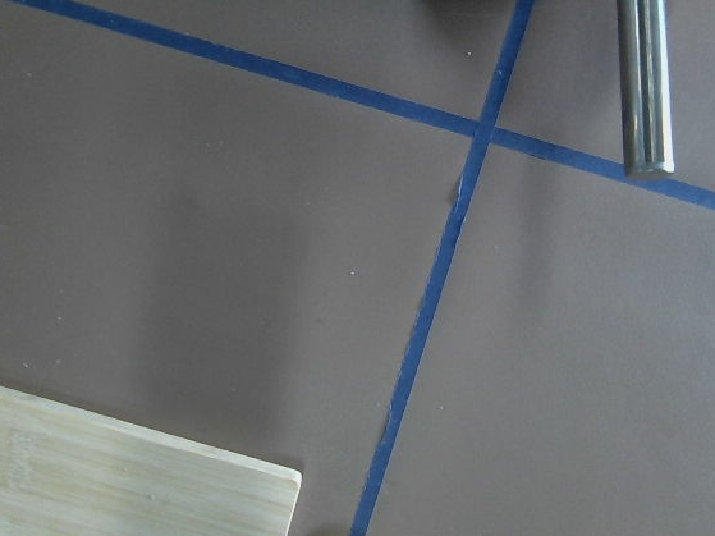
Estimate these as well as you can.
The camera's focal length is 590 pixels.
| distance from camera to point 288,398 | 375 millimetres |
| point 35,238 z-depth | 369 millimetres |
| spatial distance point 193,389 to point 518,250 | 222 millimetres |
